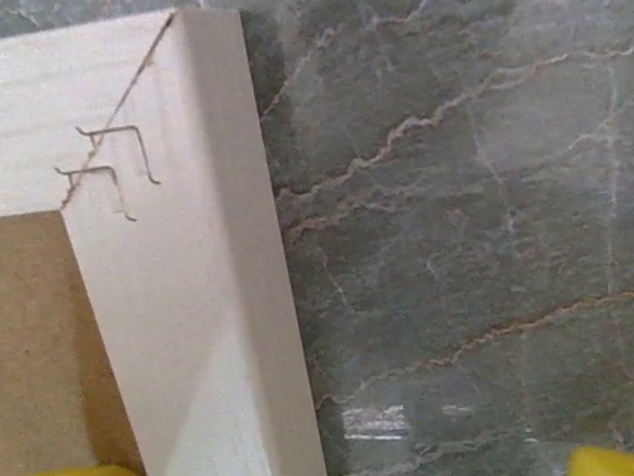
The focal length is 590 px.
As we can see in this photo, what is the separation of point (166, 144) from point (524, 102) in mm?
48

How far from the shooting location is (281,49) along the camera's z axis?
0.082 metres

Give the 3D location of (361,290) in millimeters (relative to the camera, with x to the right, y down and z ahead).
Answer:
(7, 8, 93)

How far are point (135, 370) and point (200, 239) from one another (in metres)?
0.021

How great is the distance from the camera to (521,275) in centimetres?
8.9

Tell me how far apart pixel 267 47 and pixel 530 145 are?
0.039 metres

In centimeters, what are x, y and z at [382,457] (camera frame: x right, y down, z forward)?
(1.2, 3.9, 10.4)

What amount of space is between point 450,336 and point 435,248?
1.5 cm

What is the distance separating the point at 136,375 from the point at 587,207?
6.7 centimetres

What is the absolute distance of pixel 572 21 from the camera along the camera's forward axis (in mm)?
76

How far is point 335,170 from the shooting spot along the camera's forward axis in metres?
0.087

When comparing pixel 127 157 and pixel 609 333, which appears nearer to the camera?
pixel 127 157

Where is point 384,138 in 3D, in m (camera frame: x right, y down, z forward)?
(0.010, -0.014, 0.085)

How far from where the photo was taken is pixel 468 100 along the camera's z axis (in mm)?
81

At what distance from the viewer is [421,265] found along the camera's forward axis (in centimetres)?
9.0

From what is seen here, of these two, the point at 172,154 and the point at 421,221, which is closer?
the point at 172,154

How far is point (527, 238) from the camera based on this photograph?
8.7 cm

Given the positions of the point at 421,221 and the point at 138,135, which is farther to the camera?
the point at 421,221

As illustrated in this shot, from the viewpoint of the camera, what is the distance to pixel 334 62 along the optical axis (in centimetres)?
8.2

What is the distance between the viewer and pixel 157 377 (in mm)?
76
